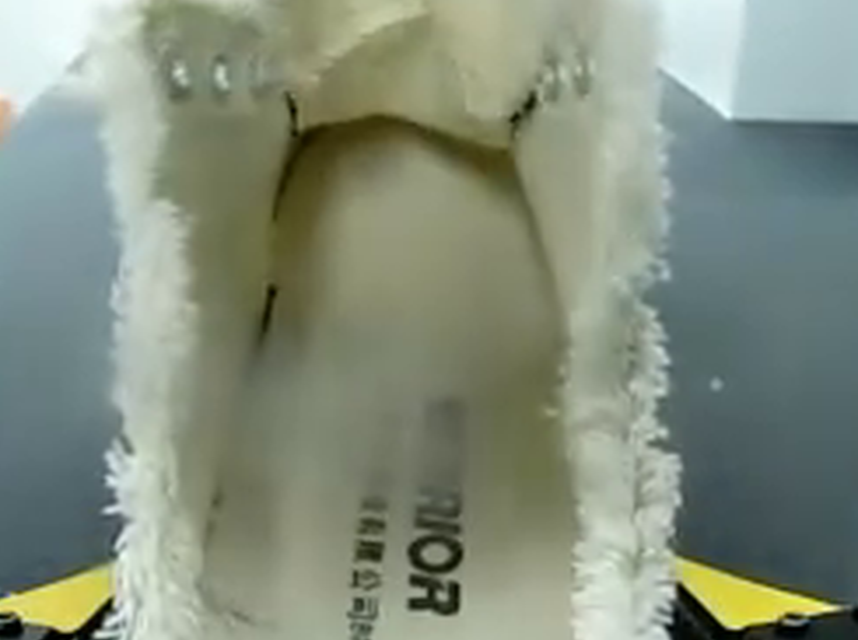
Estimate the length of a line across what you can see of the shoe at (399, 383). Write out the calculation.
Actual span ≈ 8.0 cm
Opposite edges: (116, 392), (662, 376)
Span in the image = √((662 − 116)² + (392 − 376)²) = 546 px
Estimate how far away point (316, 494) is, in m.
0.12
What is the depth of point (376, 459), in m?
0.13
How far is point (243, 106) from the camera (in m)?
0.14
